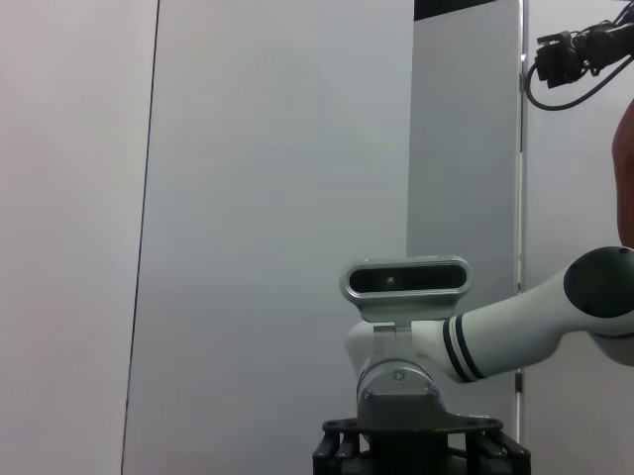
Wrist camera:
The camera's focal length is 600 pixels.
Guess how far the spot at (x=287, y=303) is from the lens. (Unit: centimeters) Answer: Approximately 84.3 centimeters
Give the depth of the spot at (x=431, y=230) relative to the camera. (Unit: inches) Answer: Approximately 54.2 inches
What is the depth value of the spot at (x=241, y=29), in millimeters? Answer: Approximately 917 millimeters
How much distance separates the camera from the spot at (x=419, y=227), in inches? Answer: Approximately 54.8 inches
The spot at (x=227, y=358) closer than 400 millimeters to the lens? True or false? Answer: False
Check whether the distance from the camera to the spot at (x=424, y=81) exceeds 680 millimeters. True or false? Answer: True
